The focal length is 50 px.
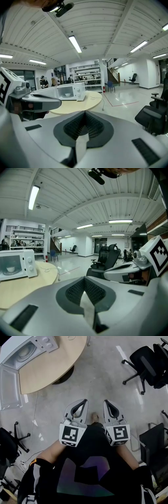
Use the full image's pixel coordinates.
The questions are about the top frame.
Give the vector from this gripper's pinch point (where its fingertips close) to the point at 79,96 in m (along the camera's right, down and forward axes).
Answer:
(-0.065, 0.101, 0.545)

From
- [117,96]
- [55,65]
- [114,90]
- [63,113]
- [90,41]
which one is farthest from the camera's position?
[55,65]

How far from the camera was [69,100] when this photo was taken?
0.774 m

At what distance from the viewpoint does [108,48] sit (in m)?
2.522

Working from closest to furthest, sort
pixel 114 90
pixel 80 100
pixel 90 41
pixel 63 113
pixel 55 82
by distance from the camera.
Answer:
1. pixel 63 113
2. pixel 80 100
3. pixel 90 41
4. pixel 114 90
5. pixel 55 82

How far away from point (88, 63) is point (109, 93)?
12.123 feet

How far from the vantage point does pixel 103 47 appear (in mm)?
2577

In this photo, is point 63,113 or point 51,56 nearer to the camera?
point 63,113

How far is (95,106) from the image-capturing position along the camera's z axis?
522mm

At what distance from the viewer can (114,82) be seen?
4.824m

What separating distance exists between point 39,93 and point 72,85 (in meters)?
0.442

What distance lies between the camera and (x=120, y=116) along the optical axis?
1056 millimetres

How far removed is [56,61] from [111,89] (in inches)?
198.86

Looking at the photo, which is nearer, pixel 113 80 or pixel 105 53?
pixel 105 53

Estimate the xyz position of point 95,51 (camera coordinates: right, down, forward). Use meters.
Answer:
(0.789, -2.271, 3.064)

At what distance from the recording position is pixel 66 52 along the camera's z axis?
9.028 ft

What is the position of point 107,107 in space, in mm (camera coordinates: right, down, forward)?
(878, 862, 1636)

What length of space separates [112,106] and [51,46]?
387.2 centimetres

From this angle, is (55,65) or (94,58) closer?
(94,58)

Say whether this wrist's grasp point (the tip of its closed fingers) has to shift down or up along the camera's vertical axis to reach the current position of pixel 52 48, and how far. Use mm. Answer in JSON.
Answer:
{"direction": "up", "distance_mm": 1963}

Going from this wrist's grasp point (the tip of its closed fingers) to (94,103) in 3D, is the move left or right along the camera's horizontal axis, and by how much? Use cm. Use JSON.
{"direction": "right", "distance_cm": 13.1}

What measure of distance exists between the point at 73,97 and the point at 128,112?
1.705 meters

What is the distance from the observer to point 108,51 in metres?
2.696

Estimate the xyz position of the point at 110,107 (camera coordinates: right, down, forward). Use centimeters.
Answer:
(97.3, 85.7, 160.5)

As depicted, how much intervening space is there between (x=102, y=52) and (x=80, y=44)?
1.831 meters

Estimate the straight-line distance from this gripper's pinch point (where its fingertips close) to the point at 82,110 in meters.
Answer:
0.421

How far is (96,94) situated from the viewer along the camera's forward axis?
35.46 inches
